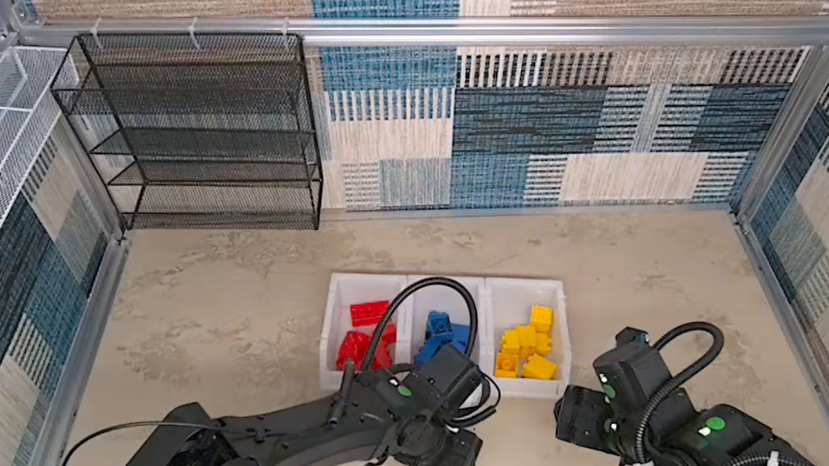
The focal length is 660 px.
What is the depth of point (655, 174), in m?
1.21
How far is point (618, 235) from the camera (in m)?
1.19
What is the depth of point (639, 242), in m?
1.19
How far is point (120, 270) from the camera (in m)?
1.17
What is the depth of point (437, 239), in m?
1.19
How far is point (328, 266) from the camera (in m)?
1.16
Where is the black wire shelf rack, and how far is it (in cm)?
(186, 131), 111.8 cm
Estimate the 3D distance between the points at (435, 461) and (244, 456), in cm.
33.8
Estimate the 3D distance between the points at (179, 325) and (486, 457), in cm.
53.6
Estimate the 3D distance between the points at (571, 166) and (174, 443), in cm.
91.8
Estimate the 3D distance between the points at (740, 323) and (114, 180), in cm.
103.4
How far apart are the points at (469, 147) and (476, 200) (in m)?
0.12
